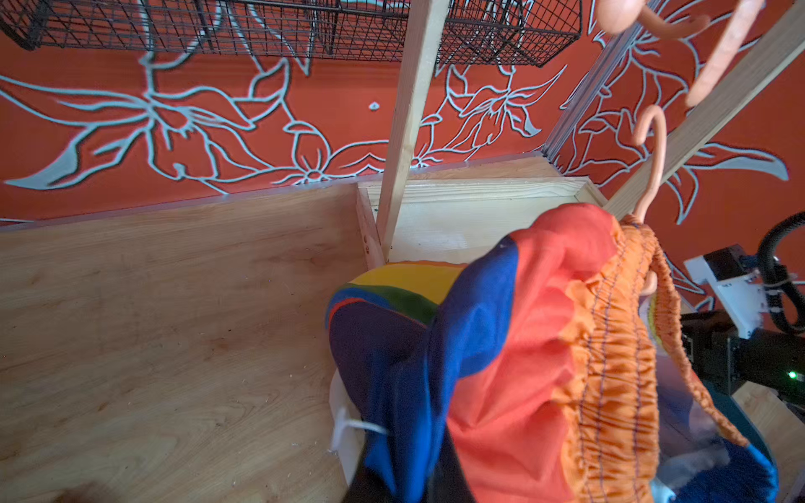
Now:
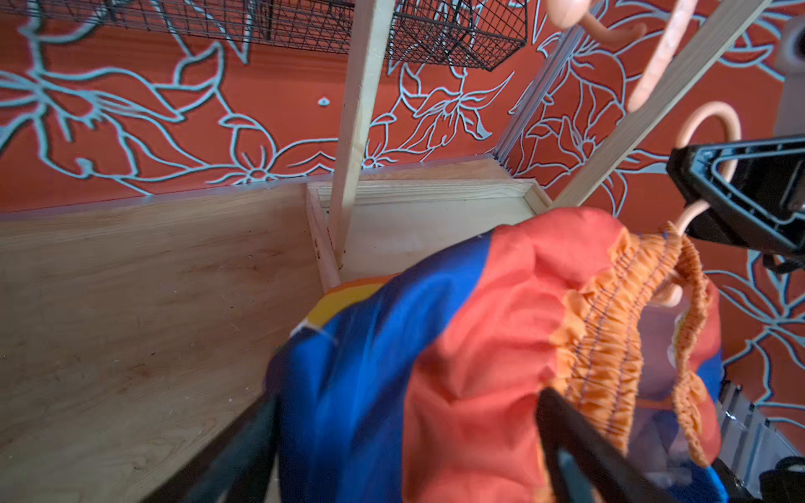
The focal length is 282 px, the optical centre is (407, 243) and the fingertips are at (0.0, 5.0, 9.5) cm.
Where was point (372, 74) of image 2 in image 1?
[424, 80]
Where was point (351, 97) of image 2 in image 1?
[403, 102]
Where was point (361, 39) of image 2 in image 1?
[414, 47]
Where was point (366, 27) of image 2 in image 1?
[419, 37]
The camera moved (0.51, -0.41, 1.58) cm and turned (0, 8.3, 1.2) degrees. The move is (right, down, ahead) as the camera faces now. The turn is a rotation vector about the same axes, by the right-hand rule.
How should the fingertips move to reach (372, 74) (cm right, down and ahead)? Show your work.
Same point in image 1: (424, 80)
Lens distortion: small
Without the rotation = (424, 80) rotated by (0, -8.3, -1.2) degrees = (380, 80)
Shift in x = 380 - 372 = 8 px, too small to triangulate
Depth by eye ≈ 24.2 cm
Right of the camera ≈ -2.9 cm
Down from the camera ≈ -13.6 cm
From the fingertips = (right, down, depth) - fingertips = (-2.9, -13.6, 24.2) - (0.0, 5.0, 9.5) = (-2.9, -18.6, 14.7) cm
Would closing now pinch that exact spot? no
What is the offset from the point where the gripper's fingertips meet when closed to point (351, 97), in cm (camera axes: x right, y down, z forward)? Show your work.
Same point in image 1: (403, 102)
Lens distortion: small
Without the rotation = (403, 102) rotated by (0, -8.3, -1.2) degrees = (359, 101)
Shift in x = 359 - 351 = 8 px, too small to triangulate
Depth by eye ≈ 26.7 cm
Right of the camera ≈ -5.3 cm
Down from the camera ≈ -13.0 cm
From the fingertips = (right, down, depth) - fingertips = (-5.3, -13.0, 26.7) - (0.0, 5.0, 9.5) = (-5.3, -18.0, 17.2) cm
Would closing now pinch that exact spot? no
